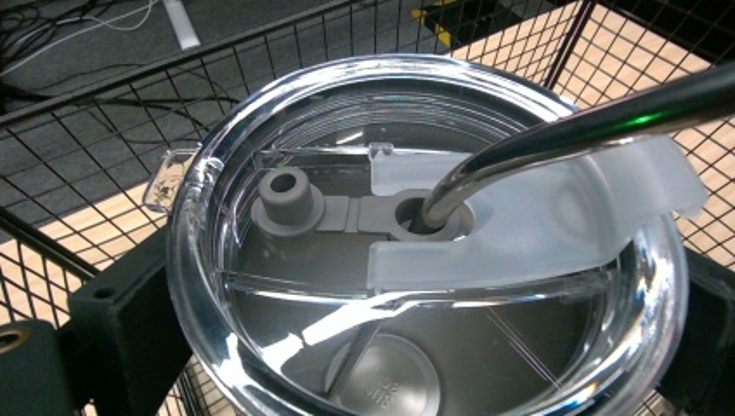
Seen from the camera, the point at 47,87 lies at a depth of 1.32 m.
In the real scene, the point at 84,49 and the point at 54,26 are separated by 0.23 m, point to point.
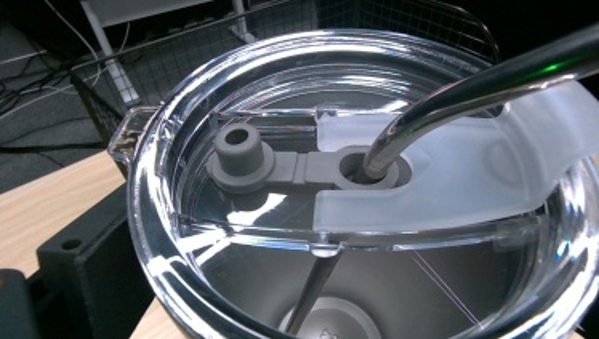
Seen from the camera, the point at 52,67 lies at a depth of 1.95 m.
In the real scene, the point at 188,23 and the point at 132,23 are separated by 0.34 m, point to point.
